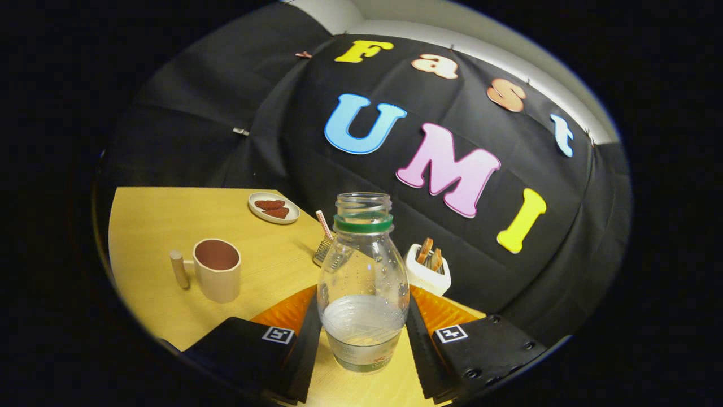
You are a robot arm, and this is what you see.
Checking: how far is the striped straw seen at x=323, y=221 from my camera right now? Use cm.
Close to 42.6 cm.
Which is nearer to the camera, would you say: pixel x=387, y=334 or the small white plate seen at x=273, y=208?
pixel x=387, y=334
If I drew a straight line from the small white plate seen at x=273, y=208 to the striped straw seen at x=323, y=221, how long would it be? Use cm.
It's about 34.3 cm.
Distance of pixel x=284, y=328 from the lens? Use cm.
It's about 7.5 cm away.
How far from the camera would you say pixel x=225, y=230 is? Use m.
The camera is 0.403 m from pixel x=225, y=230.
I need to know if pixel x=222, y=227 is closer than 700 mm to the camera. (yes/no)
Yes.
